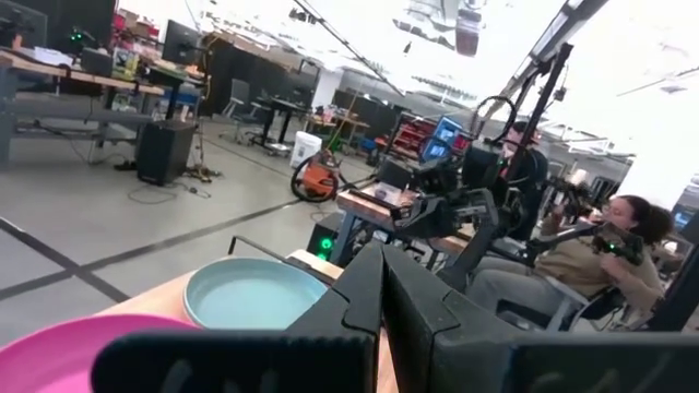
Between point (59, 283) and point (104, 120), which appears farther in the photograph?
point (104, 120)

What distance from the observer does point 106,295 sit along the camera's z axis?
179.6 cm

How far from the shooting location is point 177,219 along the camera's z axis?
2.834m

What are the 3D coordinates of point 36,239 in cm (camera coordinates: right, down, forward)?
(-180.9, 23.1, 200.6)

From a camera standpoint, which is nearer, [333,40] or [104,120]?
[104,120]

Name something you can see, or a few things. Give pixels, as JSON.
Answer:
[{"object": "person", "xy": [577, 264]}]

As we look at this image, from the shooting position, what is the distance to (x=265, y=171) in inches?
199.19

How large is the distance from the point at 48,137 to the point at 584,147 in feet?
19.506

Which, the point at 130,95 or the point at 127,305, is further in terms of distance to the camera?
the point at 130,95

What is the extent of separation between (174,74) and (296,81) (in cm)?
210.3

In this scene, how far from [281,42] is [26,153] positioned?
3.397 meters

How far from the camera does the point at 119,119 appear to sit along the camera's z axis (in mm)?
3293

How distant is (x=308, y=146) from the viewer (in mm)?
5307

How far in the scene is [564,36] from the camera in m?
2.485

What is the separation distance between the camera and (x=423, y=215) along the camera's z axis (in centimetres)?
52.3

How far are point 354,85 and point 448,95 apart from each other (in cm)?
138.7

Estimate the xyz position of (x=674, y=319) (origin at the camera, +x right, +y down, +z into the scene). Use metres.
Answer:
(0.559, 0.208, 0.606)

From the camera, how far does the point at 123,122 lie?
3358 millimetres
